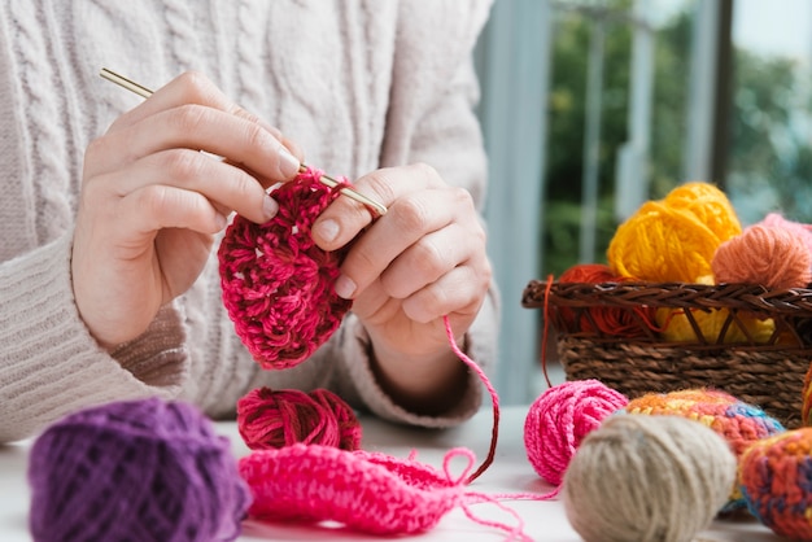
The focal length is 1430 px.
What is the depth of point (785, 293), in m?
0.69
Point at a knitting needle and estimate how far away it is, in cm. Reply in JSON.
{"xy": [304, 169], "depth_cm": 68.6}
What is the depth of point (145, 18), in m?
0.90
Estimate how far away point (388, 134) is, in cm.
103.3
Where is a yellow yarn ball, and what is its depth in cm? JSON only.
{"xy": [673, 235], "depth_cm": 77.4}
